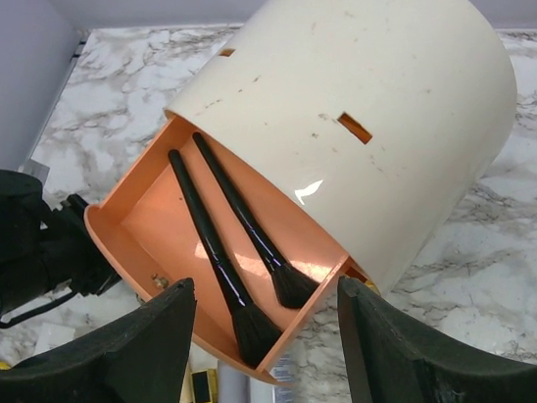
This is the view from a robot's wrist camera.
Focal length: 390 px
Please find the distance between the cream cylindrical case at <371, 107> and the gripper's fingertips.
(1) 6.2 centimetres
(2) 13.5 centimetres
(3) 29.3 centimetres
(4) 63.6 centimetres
(2) 13.5 centimetres
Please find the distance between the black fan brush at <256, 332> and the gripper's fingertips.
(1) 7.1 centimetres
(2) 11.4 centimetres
(2) 11.4 centimetres
